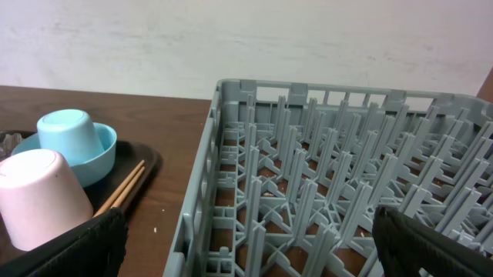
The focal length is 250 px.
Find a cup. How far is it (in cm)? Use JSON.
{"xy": [69, 137], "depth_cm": 29.4}
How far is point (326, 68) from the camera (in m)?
0.543
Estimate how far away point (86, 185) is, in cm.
31.5
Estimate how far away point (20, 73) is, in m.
0.576
